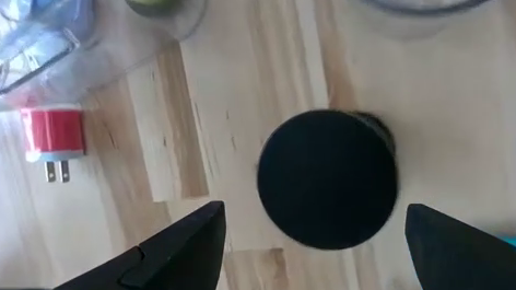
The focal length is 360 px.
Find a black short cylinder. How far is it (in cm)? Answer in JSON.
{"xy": [326, 180], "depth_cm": 11.2}
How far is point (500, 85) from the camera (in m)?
0.182
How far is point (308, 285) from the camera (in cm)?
22.6
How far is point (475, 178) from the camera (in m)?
0.191
